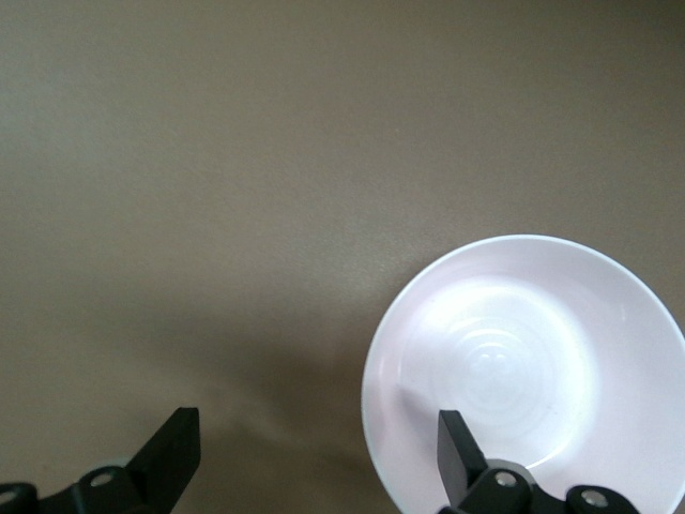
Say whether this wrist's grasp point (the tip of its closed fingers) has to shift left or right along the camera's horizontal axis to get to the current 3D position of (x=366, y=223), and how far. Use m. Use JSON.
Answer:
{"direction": "right", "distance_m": 0.021}

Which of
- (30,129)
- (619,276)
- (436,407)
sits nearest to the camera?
(619,276)

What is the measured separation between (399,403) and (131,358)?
133 mm

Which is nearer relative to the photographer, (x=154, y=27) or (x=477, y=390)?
(x=477, y=390)

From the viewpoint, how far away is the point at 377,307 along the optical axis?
201 mm

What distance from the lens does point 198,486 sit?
0.649 feet

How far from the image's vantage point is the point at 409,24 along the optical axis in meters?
0.214

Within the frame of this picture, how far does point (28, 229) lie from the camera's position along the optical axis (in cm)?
21.2

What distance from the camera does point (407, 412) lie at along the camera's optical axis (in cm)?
19.3

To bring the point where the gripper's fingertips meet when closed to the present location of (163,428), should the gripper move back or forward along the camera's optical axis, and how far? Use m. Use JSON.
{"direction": "back", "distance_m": 0.033}

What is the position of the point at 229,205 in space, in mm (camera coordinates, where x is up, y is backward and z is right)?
(28, -209, -59)

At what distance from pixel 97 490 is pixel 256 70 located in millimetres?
194

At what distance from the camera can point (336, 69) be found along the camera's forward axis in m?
0.213

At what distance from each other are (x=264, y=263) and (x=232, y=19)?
13.1cm

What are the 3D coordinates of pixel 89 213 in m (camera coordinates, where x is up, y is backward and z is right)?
(0.025, -0.212, -0.132)

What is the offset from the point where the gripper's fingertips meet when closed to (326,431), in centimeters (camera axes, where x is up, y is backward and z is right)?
(-1.9, -3.3, 0.1)

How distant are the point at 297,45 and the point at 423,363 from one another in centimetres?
17.3

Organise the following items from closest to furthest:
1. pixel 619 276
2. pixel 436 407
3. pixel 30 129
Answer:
pixel 619 276 → pixel 436 407 → pixel 30 129

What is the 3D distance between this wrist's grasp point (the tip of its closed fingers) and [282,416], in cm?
4.2

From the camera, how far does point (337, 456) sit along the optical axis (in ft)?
0.644

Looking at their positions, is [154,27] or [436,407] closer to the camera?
[436,407]

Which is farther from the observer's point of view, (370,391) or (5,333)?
(5,333)

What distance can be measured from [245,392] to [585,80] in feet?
0.753

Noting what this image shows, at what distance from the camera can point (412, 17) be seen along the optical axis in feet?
0.703

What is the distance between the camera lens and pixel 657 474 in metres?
0.160

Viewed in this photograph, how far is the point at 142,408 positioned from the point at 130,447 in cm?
2.0

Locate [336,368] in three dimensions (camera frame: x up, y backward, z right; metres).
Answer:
(-0.052, -0.200, -0.004)
